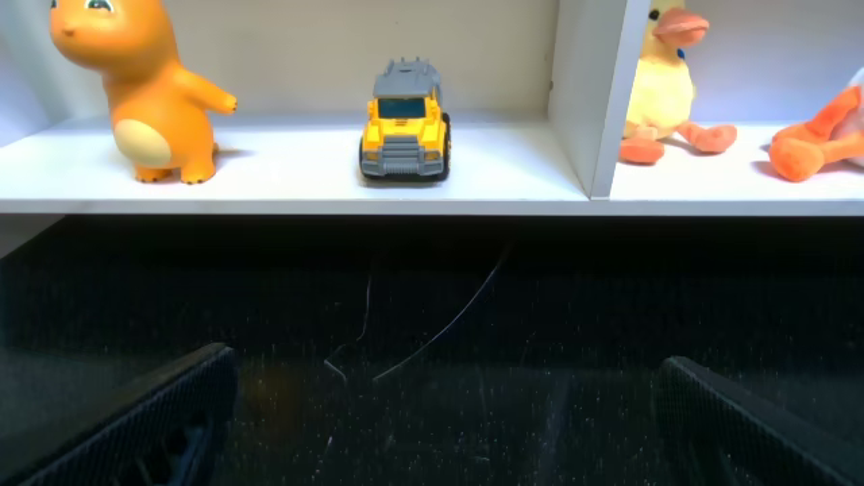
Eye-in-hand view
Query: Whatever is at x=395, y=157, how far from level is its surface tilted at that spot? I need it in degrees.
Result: 78
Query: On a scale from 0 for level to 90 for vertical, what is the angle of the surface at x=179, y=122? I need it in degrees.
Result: 83
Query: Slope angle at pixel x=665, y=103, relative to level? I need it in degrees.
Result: 69
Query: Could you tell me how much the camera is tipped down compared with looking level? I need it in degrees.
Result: 35
